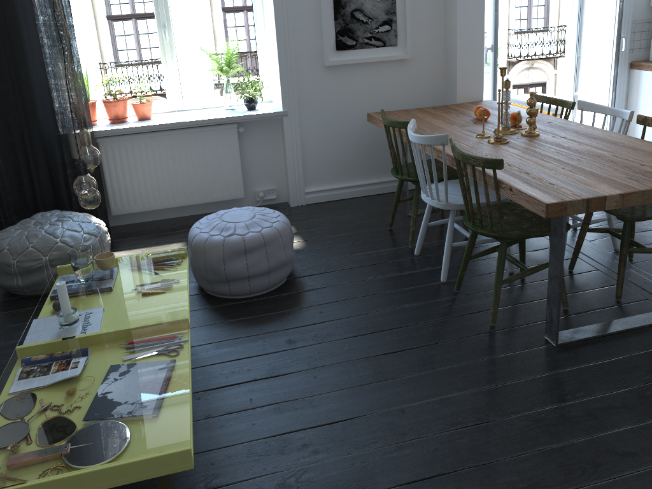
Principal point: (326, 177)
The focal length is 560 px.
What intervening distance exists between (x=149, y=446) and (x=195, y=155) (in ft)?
23.9

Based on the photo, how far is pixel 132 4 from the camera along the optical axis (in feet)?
13.9

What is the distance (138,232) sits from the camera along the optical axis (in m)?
4.12

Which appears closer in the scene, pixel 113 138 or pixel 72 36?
pixel 72 36

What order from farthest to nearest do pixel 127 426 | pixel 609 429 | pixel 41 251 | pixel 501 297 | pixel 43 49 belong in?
pixel 127 426 > pixel 43 49 > pixel 41 251 > pixel 501 297 > pixel 609 429

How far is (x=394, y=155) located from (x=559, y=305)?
1455mm

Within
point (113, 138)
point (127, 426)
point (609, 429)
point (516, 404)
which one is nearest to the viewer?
point (609, 429)

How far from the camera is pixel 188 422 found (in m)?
9.45

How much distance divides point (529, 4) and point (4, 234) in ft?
43.1

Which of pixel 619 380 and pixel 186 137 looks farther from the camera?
pixel 186 137

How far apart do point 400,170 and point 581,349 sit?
1.50 metres

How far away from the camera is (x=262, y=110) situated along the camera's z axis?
4304 millimetres

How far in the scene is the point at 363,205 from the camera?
437 cm

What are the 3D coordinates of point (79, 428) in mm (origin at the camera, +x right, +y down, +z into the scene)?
(-4245, 4321, 9647)

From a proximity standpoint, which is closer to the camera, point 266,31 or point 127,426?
point 266,31

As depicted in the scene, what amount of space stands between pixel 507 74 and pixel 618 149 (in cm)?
1167

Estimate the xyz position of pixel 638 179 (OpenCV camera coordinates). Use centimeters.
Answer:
(131, 1, 235)

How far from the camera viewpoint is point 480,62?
4.31 meters

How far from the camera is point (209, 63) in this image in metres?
4.50

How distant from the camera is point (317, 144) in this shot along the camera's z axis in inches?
173

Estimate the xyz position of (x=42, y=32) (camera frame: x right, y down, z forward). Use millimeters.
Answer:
(-1823, -933, 3612)

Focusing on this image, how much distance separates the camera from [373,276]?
3.21 m

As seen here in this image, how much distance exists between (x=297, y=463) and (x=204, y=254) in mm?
1334
